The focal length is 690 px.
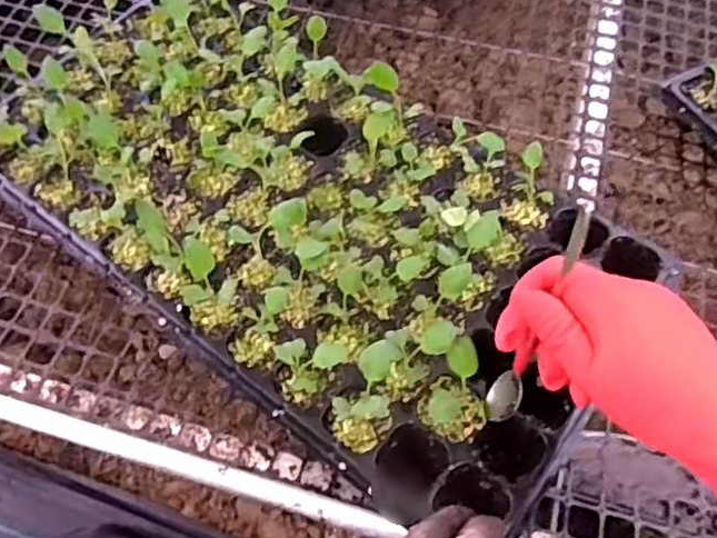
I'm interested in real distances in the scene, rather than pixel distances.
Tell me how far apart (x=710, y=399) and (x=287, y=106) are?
1.273ft

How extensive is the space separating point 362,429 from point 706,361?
0.209 metres

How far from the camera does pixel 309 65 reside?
542 mm

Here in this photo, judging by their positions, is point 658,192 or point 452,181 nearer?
point 452,181

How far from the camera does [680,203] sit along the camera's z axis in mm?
1022

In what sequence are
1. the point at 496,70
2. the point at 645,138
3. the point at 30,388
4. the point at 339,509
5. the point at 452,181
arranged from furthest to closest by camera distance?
the point at 496,70 → the point at 645,138 → the point at 452,181 → the point at 30,388 → the point at 339,509

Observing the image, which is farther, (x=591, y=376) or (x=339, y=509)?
(x=339, y=509)

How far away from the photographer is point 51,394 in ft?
1.605

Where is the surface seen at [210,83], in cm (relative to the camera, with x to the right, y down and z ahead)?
(-13.0, -16.2, 59.4)

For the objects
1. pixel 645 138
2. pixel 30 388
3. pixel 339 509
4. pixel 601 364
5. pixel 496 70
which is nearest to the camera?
pixel 601 364

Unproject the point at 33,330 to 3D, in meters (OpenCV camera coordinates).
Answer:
(-0.246, 0.046, 0.517)

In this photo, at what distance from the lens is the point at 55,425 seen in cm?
44.5

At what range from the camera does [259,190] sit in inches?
21.26

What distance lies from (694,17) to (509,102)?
427 millimetres

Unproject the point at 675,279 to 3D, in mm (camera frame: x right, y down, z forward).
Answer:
(231, 7, 512)

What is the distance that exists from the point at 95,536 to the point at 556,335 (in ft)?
0.930

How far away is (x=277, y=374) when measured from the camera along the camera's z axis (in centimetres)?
46.5

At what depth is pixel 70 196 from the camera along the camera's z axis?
1.751 ft

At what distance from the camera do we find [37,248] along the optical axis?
1.807ft

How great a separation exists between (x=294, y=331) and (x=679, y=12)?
522mm

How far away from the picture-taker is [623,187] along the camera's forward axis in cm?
104.9

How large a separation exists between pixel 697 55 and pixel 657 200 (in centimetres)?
40.2
